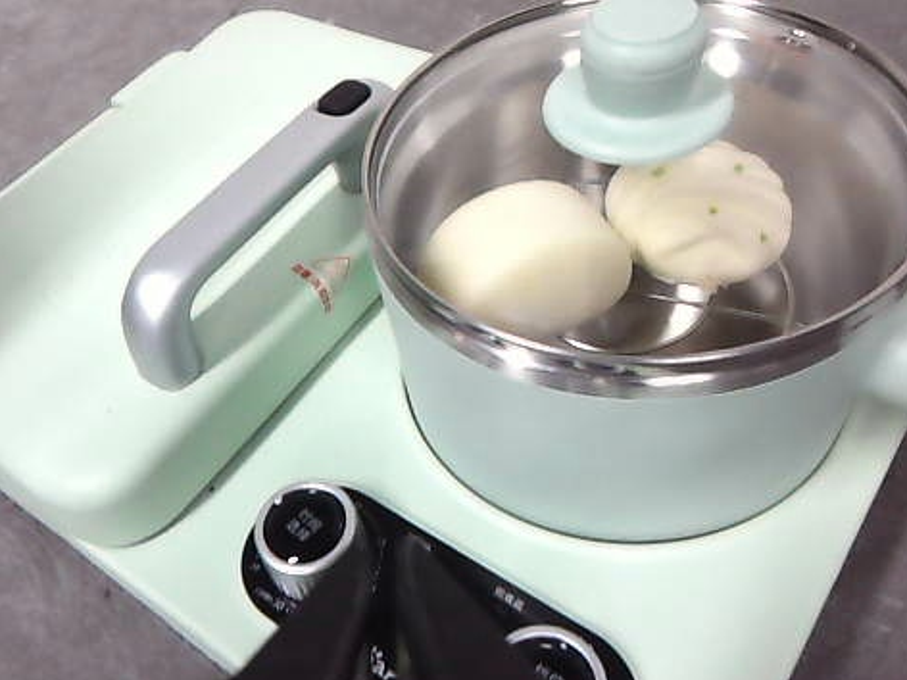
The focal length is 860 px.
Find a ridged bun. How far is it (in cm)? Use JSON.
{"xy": [700, 212], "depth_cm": 26.5}
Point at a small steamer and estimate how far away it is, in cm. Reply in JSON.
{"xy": [654, 427], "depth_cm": 21.9}
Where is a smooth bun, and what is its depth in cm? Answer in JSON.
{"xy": [527, 258], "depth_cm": 25.8}
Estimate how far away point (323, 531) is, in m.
0.265
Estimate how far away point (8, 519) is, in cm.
37.8
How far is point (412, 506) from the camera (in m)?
0.290
